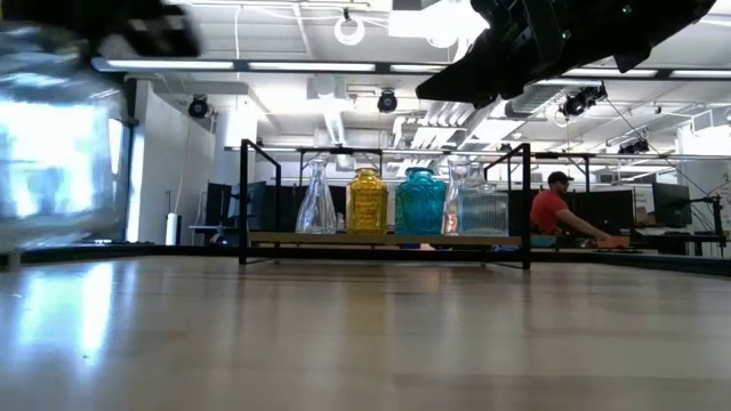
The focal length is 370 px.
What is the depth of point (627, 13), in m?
0.34
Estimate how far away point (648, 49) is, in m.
0.34
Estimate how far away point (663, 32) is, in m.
0.36
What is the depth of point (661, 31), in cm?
35.8
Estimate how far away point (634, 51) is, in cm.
35.1
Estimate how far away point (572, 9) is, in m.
0.34
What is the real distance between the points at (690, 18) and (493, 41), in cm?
18.4
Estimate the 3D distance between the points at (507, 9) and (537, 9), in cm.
3.0
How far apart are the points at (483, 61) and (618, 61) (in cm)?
14.6
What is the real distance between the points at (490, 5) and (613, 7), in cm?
10.7
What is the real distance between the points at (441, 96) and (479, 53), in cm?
5.0
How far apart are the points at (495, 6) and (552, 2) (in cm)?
9.7
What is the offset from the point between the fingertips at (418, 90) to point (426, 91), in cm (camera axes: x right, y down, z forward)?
0.7, 0.3, -0.5
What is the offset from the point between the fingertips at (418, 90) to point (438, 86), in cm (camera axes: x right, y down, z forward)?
1.7, -0.2, -0.9
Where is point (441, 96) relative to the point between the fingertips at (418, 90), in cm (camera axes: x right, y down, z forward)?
2.2, 0.6, -0.1
